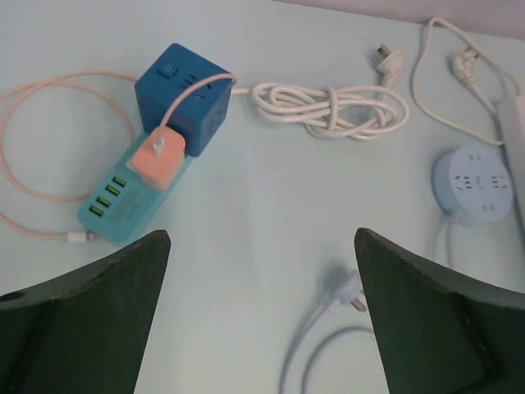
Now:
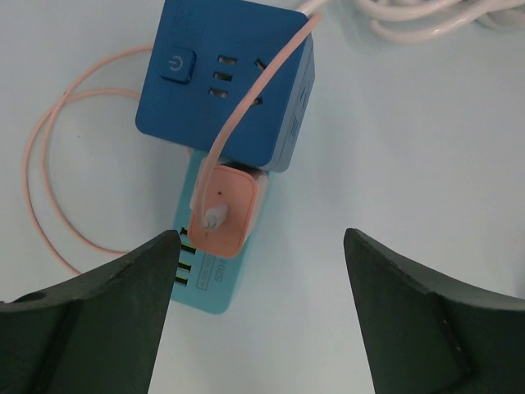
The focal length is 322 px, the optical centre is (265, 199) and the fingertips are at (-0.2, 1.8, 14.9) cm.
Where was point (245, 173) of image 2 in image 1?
[180, 135]
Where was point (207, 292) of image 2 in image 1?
[116, 225]
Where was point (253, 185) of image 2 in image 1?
[183, 142]
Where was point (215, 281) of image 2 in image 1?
[125, 218]
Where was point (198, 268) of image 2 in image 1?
[116, 207]
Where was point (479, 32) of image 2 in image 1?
[308, 136]
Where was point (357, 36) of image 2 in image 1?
[250, 118]
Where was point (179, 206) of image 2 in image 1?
[113, 168]
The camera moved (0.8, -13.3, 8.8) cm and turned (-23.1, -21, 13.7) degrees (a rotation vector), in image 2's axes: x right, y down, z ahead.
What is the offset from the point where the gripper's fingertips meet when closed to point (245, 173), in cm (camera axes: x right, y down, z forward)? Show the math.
In image 1: (180, 135)
Lens distortion: small
With the camera's turn undone = (180, 135) rotated by (23.1, 21, -13.7) degrees = (265, -3)
Disparity in y = -3 - 173 = -176 px
Pixels from centre = -3 - 199 = -202 px
Depth = (focal length * move down - pixels from centre * move ahead) / disparity = (322 * (-13.3) - (-202) * 8.8) / (-176) = (-4282.6 - (-1777.6)) / (-176) = -2505 / (-176) = 14.2 cm
Right of the camera = (x - centre x) * depth / focal length = (245 - 265) * 14.2 / 322 = -0.9 cm
Down from the camera = (y - centre y) * depth / focal length = (173 - 199) * 14.2 / 322 = -1.1 cm
From the fingertips = (right, down, depth) - fingertips = (-0.9, -1.1, 14.2) - (-0.2, 1.8, 14.9) = (-0.7, -2.9, -0.7) cm
Between the fingers? no
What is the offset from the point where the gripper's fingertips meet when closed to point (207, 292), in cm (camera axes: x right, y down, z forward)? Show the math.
In image 1: (116, 225)
Lens distortion: small
With the camera's turn undone = (116, 225) rotated by (23.1, 21, -13.7) degrees = (236, 115)
Disparity in y = 115 - 292 = -177 px
Pixels from centre = 115 - 199 = -84 px
Depth = (focal length * move down - pixels from centre * move ahead) / disparity = (322 * (-13.3) - (-84) * 8.8) / (-177) = (-4282.6 - (-739.2)) / (-177) = -3543.4 / (-177) = 20.0 cm
Right of the camera = (x - centre x) * depth / focal length = (207 - 265) * 20.0 / 322 = -3.6 cm
Down from the camera = (y - centre y) * depth / focal length = (292 - 199) * 20.0 / 322 = 5.8 cm
From the fingertips = (right, down, depth) - fingertips = (-3.6, 5.8, 20.0) - (-0.2, 1.8, 14.9) = (-3.4, 4.0, 5.1) cm
Between the fingers? no
